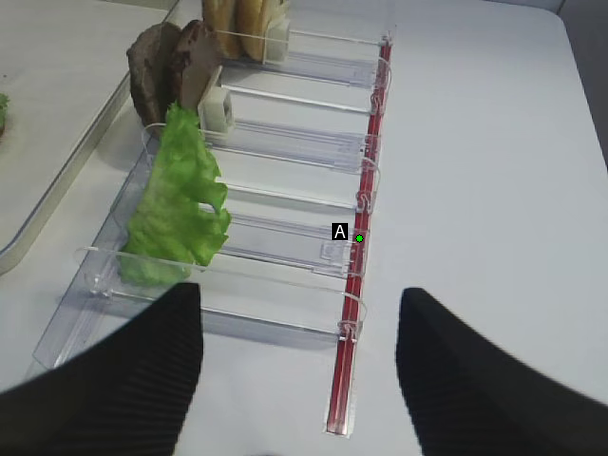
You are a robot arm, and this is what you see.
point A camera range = 13.5in.
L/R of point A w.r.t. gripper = Right.
